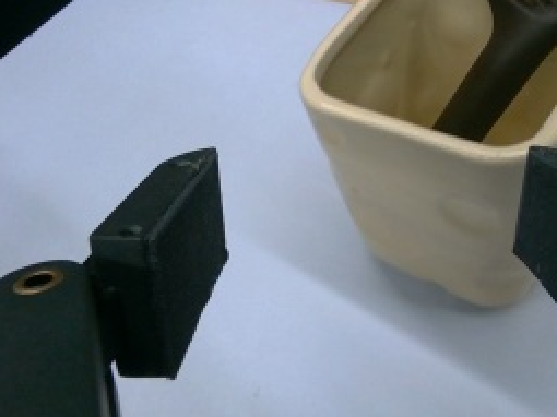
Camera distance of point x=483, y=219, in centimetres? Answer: It's about 13.4 centimetres away.
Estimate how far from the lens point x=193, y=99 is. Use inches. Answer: Maybe 13.4 inches.
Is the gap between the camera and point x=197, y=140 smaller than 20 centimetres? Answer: No
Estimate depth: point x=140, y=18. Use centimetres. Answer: Roughly 42.5 centimetres from the viewpoint.
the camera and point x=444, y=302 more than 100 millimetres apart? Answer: Yes
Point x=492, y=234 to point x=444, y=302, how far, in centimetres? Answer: Looks like 7.2 centimetres.
